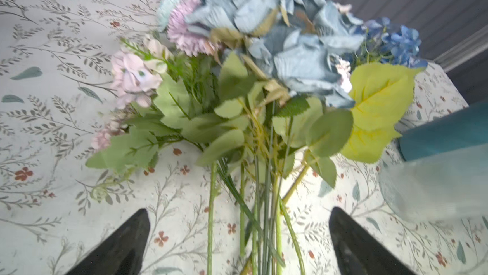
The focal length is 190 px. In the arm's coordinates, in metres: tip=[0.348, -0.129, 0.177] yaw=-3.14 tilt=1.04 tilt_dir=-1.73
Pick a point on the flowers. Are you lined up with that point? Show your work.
Flowers: pixel (260, 73)
Going straight down, the gripper lands at: (200, 229)
Gap right in the image: about 0.022 m
Gap up in the image: about 0.101 m
Image right, in the arm's axes = (cos(yaw), sin(yaw)) = (cos(-3.14), sin(-3.14)) = (-1.000, -0.002)
Image up, in the arm's axes = (-sin(yaw), cos(yaw)) = (0.002, -1.000)
Move = gap right * image right + gap up * image up = 0.022 * (-1.000, -0.002) + 0.101 * (0.002, -1.000) = (-0.022, -0.101) m
Goal = tip + move = (0.348, -0.129) + (-0.022, -0.101) = (0.326, -0.230) m
Length of the move = sqrt((-0.022)^2 + (-0.101)^2) = 0.103 m
Lined up (within 0.02 m)? 0.103 >= 0.02, so no
